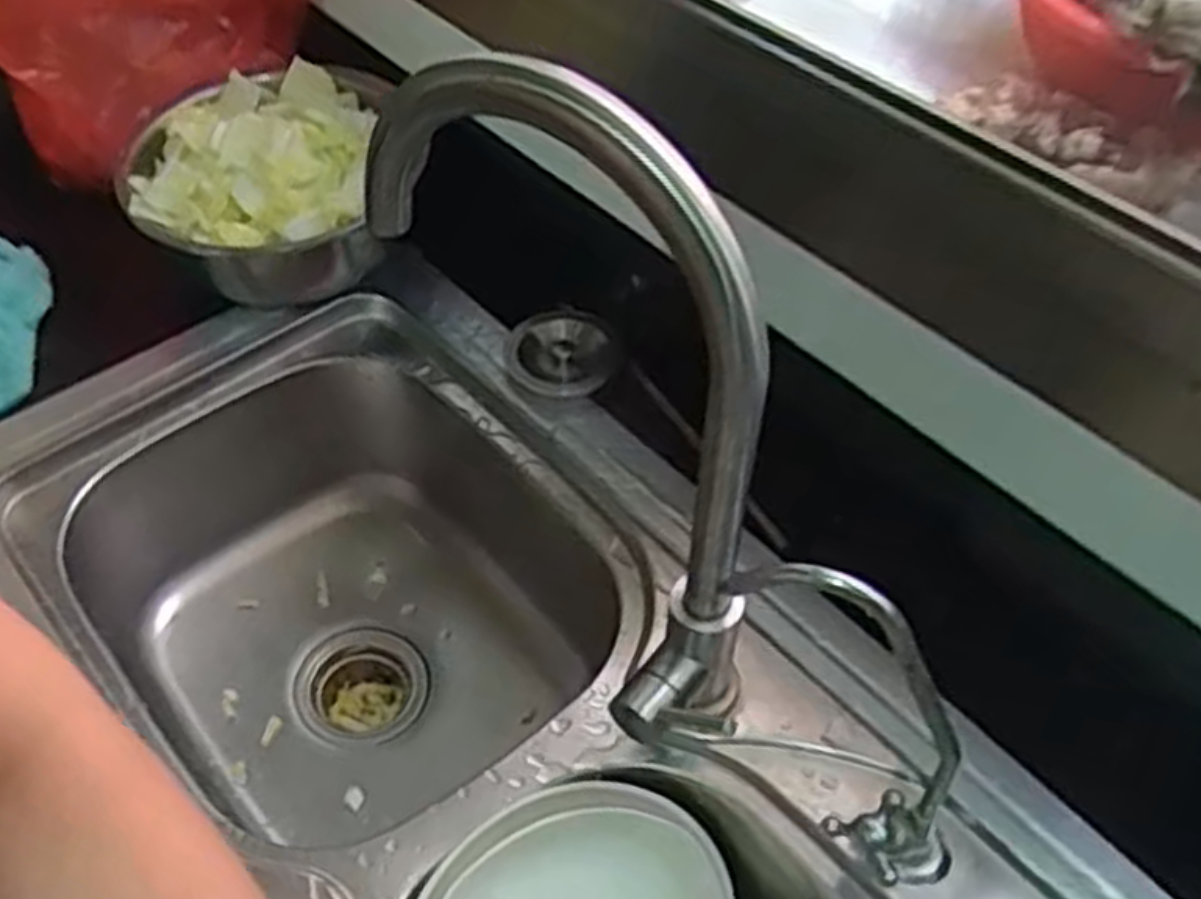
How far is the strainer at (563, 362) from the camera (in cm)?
80.4
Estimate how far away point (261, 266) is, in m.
0.801
